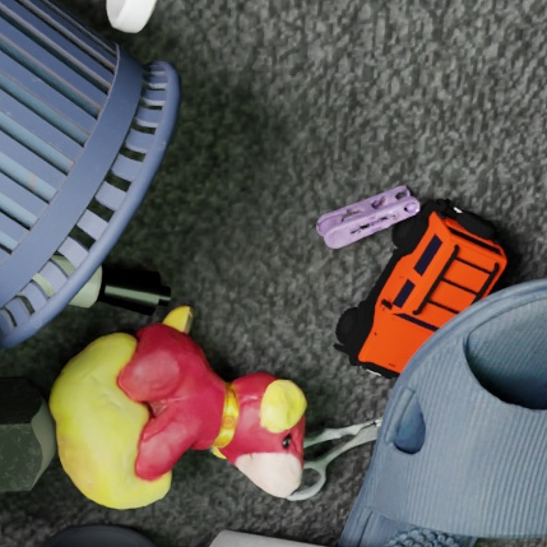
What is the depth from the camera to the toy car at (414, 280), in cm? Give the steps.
Opposite edges: (339, 349), (486, 220)
True span across the view ≈ 10.1 cm
Apparent span = √((486 − 339)² + (349 − 220)²) = 196 px
Focal length ≈ 1170 px
Distance = focal length × true span ÷ apparent span = 1170 × 10.1 ÷ 196 = 60.3 cm
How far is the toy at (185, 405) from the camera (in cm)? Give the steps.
Opposite edges: (49, 408), (307, 408)
True span across the view ≈ 13.3 cm
Apparent span = 307 − 49 = 258 px
Distance = focal length × true span ÷ apparent span = 1170 × 13.3 ÷ 258 = 60.3 cm
